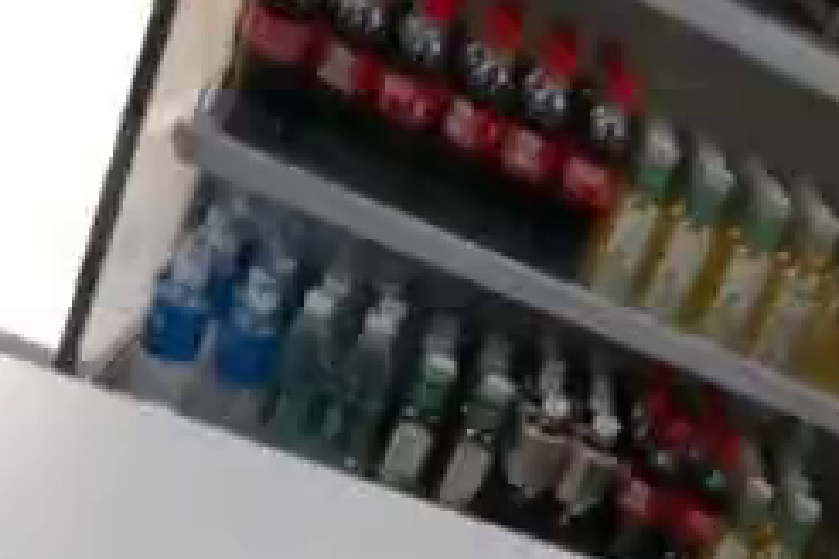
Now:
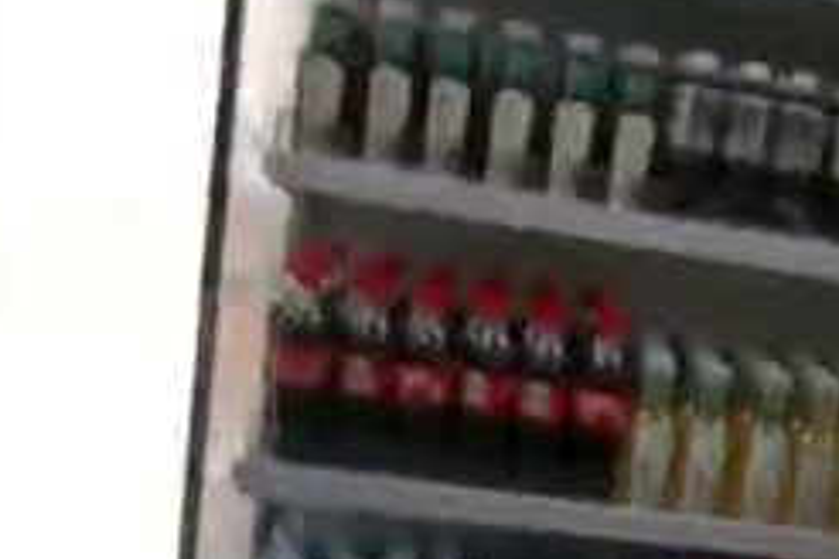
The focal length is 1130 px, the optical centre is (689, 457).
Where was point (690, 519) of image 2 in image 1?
[649, 323]
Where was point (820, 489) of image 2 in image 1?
[789, 329]
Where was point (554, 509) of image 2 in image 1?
[510, 271]
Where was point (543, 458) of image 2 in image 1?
[515, 215]
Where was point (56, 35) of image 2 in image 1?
out of view
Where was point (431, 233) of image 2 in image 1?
out of view
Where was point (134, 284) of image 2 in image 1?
out of view
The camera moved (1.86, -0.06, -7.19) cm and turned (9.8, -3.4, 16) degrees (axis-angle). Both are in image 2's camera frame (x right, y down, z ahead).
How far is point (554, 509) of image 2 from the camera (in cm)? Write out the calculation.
Match in image 1: (510, 271)
Lens distortion: small
Corrected for the turn = (510, 271) rotated by (-9.8, 3.4, -16) degrees = (562, 510)
Parallax in x = 562 - 554 = 8 px, too small to triangulate
Depth ≈ 137.0 cm
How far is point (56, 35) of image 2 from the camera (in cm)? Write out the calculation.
Match in image 1: out of view, so can't triangulate
Depth ≈ 176.4 cm
